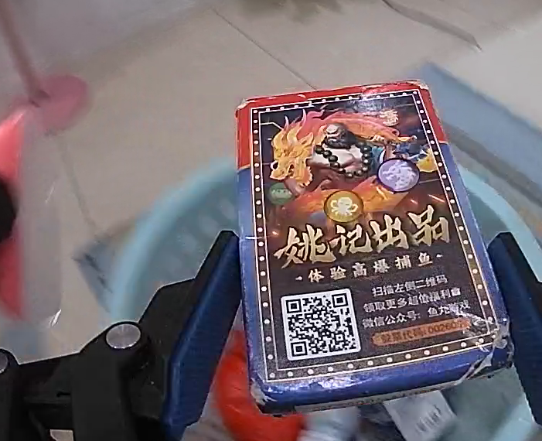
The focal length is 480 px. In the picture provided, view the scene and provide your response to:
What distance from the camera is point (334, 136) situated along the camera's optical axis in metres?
0.124

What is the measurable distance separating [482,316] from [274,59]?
155.9 cm

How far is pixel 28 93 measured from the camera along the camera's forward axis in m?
1.517

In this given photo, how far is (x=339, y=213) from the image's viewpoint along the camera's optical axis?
111mm

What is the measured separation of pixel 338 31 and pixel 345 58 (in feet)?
0.607

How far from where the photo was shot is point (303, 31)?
163.6 cm

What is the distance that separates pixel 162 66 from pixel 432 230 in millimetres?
1660

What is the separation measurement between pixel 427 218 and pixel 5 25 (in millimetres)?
1610

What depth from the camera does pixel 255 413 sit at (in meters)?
0.361

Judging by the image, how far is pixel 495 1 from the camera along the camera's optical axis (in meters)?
1.638

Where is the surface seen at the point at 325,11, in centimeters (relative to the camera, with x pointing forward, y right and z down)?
(171.0, 19.6, -80.1)

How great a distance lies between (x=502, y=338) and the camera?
8.8cm

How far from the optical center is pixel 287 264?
0.106 meters

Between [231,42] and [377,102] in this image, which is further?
[231,42]

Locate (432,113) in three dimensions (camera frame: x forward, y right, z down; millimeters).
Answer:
(123, 44, -29)

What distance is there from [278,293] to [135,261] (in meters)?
0.210

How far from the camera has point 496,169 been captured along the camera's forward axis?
0.608m

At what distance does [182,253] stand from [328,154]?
0.223m

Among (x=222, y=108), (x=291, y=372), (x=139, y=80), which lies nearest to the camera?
(x=291, y=372)

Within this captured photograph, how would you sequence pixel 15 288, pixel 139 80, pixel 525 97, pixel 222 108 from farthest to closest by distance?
1. pixel 139 80
2. pixel 222 108
3. pixel 525 97
4. pixel 15 288

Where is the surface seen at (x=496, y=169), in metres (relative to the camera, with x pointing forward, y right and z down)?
(0.605, 0.311, -0.064)

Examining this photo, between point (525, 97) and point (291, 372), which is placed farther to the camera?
point (525, 97)

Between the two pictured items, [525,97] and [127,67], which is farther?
[127,67]
